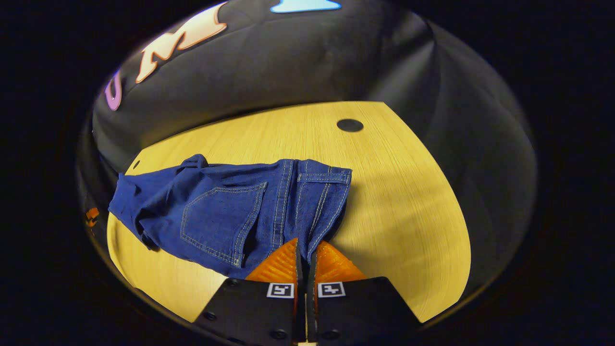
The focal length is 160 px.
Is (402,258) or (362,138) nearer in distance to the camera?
(402,258)

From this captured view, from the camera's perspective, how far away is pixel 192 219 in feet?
0.480

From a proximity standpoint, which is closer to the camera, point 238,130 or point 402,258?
point 402,258

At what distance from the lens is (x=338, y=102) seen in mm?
350

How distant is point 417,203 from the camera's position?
0.163m

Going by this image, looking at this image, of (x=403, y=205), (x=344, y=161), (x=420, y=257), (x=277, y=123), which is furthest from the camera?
(x=277, y=123)

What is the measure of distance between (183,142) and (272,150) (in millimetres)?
337

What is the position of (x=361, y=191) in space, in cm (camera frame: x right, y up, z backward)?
(6.7, -2.0, -18.6)

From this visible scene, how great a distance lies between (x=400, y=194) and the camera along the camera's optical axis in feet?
0.571

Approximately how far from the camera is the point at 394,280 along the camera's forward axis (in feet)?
0.349

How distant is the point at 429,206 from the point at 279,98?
0.396 metres

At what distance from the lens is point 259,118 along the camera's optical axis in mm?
340

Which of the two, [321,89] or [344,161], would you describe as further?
[321,89]

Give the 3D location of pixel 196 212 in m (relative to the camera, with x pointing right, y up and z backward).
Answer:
(-0.141, -0.051, -0.154)

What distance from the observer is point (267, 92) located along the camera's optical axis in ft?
1.037

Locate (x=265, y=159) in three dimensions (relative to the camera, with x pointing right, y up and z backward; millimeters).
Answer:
(-71, 32, -249)

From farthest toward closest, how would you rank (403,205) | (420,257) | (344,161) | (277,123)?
(277,123) → (344,161) → (403,205) → (420,257)

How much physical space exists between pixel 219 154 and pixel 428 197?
37.7cm

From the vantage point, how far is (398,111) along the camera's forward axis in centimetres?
35.9

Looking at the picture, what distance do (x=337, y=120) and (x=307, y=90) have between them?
0.124 meters

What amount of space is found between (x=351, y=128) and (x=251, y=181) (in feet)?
0.694

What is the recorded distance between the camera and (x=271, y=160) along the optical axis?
9.66 inches

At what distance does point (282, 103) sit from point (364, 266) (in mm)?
408
